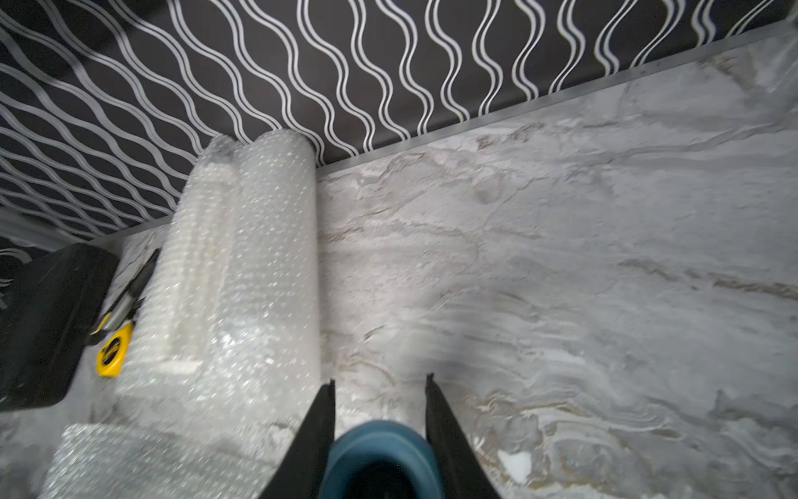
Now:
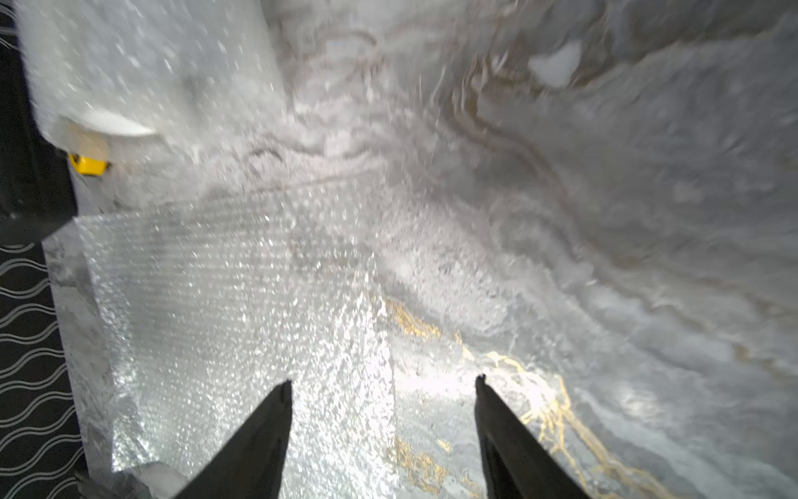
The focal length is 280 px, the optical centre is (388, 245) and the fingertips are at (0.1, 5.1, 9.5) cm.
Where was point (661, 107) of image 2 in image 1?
out of view
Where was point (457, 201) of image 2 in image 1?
out of view
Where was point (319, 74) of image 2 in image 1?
[349, 386]
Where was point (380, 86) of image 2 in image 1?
[393, 418]
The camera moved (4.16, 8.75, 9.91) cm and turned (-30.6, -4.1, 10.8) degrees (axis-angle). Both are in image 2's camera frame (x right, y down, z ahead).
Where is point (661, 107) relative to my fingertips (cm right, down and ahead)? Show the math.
Same point in image 1: out of view, so can't triangulate
Depth ≈ 12.0 cm
Right of the camera ≈ 11.8 cm
Down from the camera ≈ -5.6 cm
From the fingertips = (right, down, depth) - fingertips = (11.8, -5.6, 12.0) - (0.1, 5.1, 9.5) = (11.7, -10.7, 2.5) cm
Between the fingers? no
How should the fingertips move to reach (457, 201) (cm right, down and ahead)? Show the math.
Same point in image 1: out of view, so can't triangulate
Depth ≈ 16.2 cm
Right of the camera = (x - centre x) × depth / focal length = (457 - 388) × 16.2 / 280 = 4.0 cm
Down from the camera = (y - centre y) × depth / focal length = (201 - 245) × 16.2 / 280 = -2.5 cm
From the fingertips = (right, down, depth) - fingertips = (4.0, -2.5, 16.2) - (0.1, 5.1, 9.5) = (3.9, -7.6, 6.7) cm
Between the fingers? no
